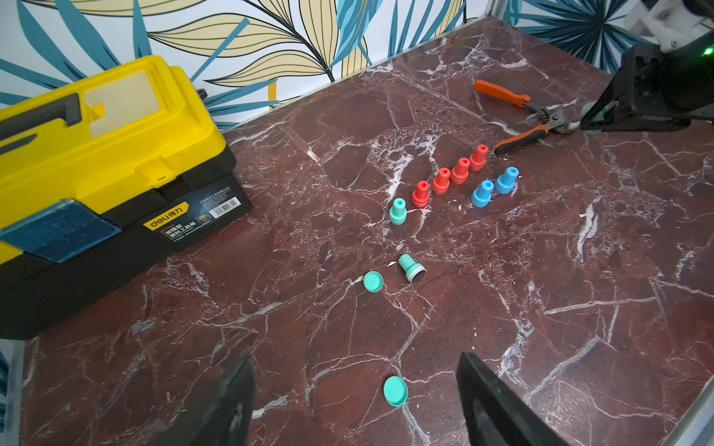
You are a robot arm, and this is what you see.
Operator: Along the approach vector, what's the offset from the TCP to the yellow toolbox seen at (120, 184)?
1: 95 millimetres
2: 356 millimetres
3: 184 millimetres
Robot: 3
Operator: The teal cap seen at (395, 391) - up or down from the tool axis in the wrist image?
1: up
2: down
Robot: 2
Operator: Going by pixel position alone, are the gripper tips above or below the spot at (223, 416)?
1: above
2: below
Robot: 1
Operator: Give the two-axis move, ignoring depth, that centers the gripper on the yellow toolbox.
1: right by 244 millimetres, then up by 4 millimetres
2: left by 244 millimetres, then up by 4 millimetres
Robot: 2
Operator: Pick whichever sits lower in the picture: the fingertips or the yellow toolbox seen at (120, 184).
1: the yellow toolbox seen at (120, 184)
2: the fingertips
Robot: 2
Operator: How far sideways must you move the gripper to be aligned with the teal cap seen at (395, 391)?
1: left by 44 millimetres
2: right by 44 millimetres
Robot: 2
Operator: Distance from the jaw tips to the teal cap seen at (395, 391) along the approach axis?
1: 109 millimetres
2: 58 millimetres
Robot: 1
